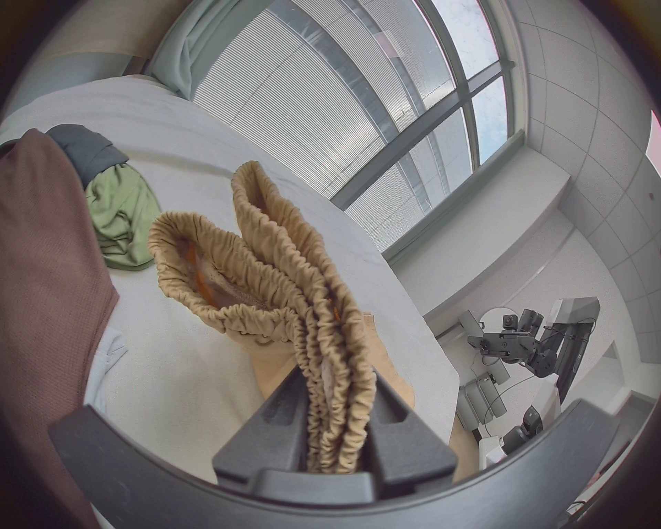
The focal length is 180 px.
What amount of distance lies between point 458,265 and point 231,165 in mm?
2167

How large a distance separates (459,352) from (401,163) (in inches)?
99.35

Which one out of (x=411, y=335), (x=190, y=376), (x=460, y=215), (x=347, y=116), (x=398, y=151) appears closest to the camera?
(x=190, y=376)

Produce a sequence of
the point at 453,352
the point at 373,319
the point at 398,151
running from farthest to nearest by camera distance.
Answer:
the point at 453,352, the point at 398,151, the point at 373,319

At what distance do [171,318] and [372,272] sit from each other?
0.748 metres

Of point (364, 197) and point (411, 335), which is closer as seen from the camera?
point (411, 335)

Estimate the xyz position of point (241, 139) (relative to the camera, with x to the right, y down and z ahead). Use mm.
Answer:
(-420, -590, 683)

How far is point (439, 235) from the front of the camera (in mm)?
1918

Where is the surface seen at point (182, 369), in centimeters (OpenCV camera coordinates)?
(-13.0, 9.2, 11.5)

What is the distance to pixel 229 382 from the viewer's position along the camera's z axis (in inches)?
5.48

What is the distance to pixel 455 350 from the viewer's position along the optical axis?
2.053m

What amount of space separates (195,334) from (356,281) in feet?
1.534

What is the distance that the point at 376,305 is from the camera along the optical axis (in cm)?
55.0

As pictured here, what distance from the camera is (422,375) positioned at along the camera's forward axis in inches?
18.39

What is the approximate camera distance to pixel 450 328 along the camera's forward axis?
2092 mm

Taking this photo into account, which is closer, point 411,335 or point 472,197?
point 411,335

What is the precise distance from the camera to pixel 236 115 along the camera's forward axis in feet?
2.413

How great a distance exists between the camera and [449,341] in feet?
6.763

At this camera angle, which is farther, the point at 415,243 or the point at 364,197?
the point at 415,243

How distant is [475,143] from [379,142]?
4.420 feet

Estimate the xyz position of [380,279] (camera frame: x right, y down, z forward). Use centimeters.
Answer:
(24.4, 7.1, 84.0)

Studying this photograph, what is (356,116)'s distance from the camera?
0.999 metres

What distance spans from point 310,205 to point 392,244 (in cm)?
157.1
